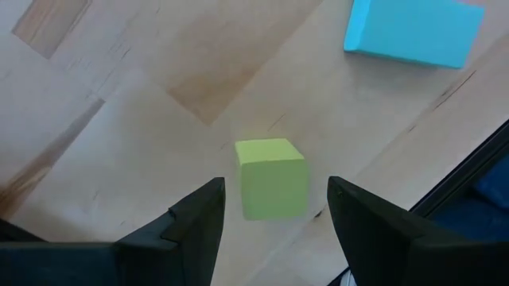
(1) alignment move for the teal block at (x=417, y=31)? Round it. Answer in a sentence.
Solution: Depth aside, aligning with the teal block at (x=417, y=31) needs a move of 6 cm right and 6 cm up.
